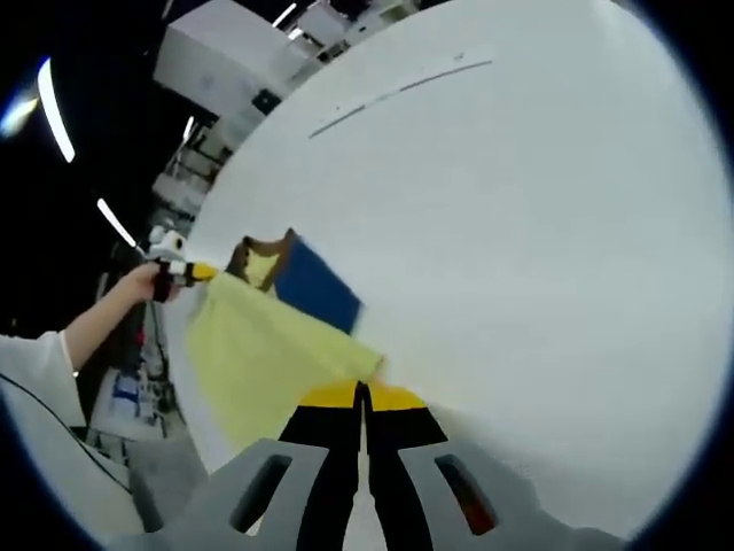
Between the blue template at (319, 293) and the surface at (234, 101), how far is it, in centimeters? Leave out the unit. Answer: 323.6
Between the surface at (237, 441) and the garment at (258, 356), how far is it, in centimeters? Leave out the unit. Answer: 10.1
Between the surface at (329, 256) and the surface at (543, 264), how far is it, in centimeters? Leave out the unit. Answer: 14.9
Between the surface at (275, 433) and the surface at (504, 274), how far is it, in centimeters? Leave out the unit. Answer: 18.7
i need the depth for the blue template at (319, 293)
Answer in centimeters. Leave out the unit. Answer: 17.3
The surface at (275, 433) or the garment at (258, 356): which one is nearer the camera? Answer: surface at (275, 433)
